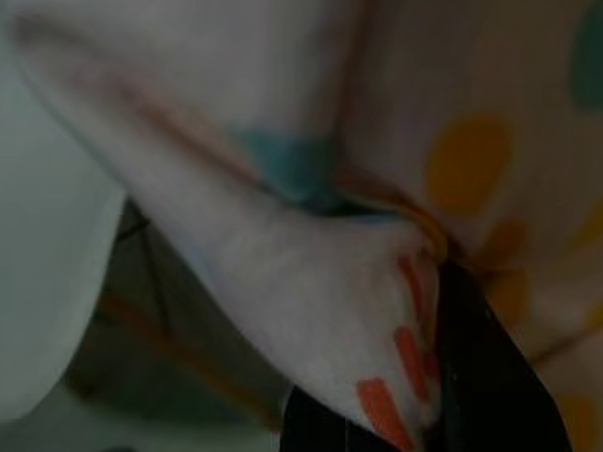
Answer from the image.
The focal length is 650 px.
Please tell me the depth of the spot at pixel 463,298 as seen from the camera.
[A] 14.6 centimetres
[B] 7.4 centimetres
B
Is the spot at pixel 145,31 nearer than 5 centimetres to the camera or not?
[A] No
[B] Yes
A
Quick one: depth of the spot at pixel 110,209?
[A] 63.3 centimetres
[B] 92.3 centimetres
A
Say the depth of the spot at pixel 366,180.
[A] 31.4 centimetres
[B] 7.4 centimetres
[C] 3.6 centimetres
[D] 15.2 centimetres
B
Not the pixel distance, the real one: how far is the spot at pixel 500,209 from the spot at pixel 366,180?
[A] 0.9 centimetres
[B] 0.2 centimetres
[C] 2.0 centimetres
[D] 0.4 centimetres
C
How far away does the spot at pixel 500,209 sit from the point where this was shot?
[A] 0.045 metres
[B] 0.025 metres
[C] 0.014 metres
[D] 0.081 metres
D
